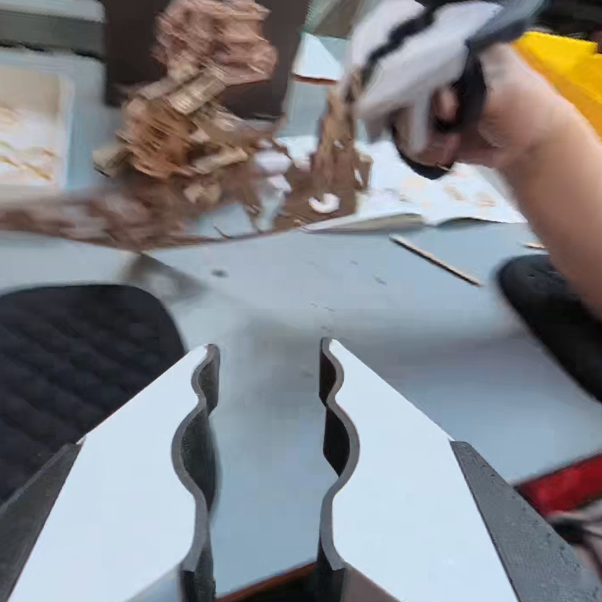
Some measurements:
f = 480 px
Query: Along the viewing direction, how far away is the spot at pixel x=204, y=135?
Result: The camera is 399 millimetres from the spot at pixel x=204, y=135.
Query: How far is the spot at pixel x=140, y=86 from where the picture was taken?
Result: Its depth is about 511 millimetres.
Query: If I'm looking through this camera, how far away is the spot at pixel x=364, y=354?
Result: The camera is 365 millimetres from the spot at pixel x=364, y=354.
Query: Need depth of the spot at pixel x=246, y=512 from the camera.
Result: Around 243 millimetres.
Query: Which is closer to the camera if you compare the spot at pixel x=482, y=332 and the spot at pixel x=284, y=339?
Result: Should be the spot at pixel x=284, y=339.
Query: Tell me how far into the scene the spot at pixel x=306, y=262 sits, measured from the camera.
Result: 425 millimetres.
